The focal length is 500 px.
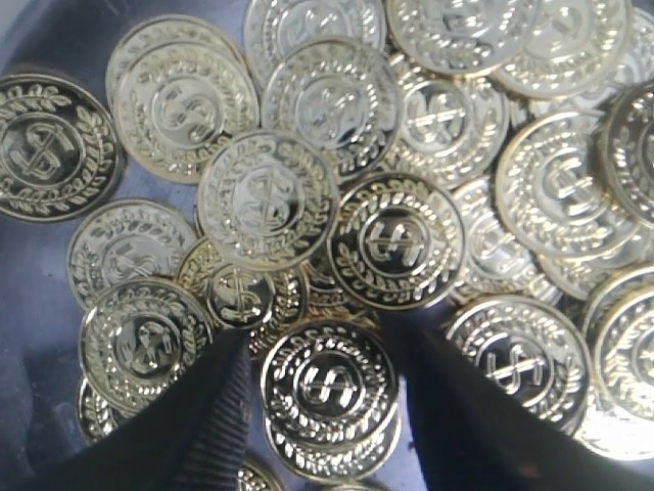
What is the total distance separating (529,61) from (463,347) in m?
0.068

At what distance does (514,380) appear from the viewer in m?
0.123

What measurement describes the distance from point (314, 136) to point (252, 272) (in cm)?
3.6

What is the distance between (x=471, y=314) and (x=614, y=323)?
32mm

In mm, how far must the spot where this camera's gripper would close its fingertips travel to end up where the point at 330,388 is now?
8

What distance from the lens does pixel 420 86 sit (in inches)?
4.63

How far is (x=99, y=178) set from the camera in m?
0.123

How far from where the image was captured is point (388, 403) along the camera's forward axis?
126 mm

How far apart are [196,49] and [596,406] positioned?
128 mm

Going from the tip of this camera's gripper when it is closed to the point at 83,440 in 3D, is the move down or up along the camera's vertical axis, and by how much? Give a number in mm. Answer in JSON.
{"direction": "down", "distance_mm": 20}

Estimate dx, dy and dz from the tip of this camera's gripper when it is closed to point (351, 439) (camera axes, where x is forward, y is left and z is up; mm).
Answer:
(6, -5, -20)

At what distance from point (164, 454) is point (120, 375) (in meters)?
0.063

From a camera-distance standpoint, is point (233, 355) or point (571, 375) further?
point (571, 375)

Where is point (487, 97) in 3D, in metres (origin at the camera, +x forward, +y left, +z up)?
(0.118, -0.038, 0.030)

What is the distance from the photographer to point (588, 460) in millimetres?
67

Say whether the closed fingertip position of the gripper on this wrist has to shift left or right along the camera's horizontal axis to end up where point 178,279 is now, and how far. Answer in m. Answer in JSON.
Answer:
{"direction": "left", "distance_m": 0.038}

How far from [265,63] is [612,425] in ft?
0.396

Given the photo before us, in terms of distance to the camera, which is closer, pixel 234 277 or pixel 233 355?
pixel 233 355

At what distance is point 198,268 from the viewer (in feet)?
0.405

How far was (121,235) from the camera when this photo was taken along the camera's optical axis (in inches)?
4.89

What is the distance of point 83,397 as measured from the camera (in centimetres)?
12.8

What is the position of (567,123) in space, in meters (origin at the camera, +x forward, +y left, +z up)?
(0.116, -0.055, 0.023)

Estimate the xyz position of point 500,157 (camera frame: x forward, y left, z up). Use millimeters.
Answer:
(119, -41, 16)

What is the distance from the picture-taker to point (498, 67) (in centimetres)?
11.5
